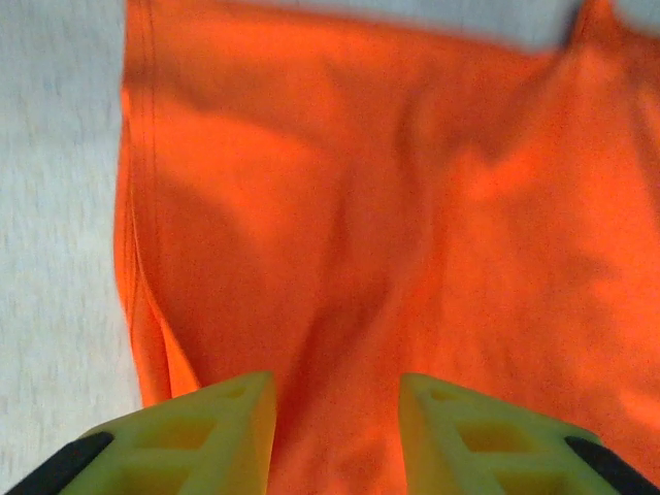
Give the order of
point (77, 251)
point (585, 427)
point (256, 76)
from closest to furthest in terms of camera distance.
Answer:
point (77, 251) → point (256, 76) → point (585, 427)

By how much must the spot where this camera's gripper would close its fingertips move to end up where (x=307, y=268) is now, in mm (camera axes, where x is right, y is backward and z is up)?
(-18, -203, 18)

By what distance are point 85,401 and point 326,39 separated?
12.32 inches

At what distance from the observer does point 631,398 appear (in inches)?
13.36

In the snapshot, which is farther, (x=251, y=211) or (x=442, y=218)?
(x=442, y=218)

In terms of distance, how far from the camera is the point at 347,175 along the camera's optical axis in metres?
0.307

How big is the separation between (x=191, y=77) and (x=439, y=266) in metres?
0.235

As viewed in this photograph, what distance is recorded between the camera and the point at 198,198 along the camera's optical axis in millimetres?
284

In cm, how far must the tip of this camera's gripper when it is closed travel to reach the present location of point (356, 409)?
21.8

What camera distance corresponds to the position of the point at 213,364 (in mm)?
276

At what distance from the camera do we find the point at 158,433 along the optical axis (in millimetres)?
68

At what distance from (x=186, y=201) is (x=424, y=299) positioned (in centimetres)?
19.1

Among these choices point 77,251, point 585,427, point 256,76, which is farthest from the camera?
point 585,427

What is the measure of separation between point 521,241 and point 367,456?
0.208 m

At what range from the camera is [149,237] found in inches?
10.76

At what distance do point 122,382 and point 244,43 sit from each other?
25.8 centimetres

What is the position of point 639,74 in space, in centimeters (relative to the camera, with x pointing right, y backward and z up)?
(28.8, -36.9, 16.0)

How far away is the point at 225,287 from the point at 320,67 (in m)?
0.183

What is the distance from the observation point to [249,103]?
29.7 cm

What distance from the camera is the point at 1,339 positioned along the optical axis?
0.834 ft

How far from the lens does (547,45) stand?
0.360 metres

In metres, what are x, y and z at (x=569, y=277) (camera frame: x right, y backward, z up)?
(0.203, -0.338, -0.026)

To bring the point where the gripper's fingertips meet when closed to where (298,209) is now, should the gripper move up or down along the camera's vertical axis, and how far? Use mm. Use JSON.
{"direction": "up", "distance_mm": 62}

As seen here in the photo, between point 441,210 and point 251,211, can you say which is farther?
point 441,210

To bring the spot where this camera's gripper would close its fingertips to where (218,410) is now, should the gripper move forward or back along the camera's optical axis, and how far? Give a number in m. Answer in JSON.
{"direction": "back", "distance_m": 0.022}

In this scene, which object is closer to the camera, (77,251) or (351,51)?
(77,251)

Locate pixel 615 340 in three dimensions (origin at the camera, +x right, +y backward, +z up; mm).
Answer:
(245, -341, -81)
